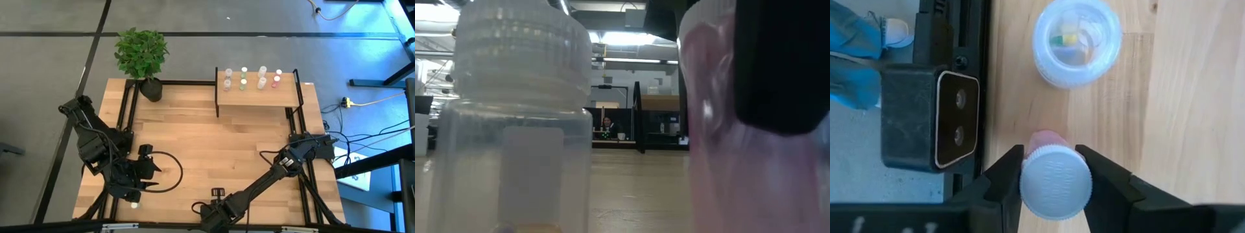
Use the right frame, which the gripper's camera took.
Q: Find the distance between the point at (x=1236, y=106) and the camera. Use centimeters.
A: The estimated depth of the point at (x=1236, y=106) from the camera is 13.6 centimeters.
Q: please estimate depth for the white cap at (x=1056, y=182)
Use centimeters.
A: The depth of the white cap at (x=1056, y=182) is 8.1 centimeters.
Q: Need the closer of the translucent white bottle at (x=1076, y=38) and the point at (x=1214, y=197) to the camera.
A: Measured from the camera, the closer of the translucent white bottle at (x=1076, y=38) and the point at (x=1214, y=197) is the translucent white bottle at (x=1076, y=38).
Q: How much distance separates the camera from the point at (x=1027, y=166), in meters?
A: Measured from the camera, the point at (x=1027, y=166) is 0.081 meters away.
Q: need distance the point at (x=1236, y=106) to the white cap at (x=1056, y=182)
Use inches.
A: Between the point at (x=1236, y=106) and the white cap at (x=1056, y=182), the distance is 5.0 inches.
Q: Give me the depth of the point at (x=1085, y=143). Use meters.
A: Seen from the camera, the point at (x=1085, y=143) lies at a depth of 0.143 meters.
